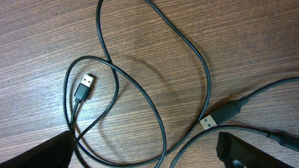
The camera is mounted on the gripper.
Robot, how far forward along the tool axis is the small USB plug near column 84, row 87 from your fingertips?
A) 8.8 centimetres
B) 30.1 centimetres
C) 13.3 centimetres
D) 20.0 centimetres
A
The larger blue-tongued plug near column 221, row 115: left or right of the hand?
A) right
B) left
A
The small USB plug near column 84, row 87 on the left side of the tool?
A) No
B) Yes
B
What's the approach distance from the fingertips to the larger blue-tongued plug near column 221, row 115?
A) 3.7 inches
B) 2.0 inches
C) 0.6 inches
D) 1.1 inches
B
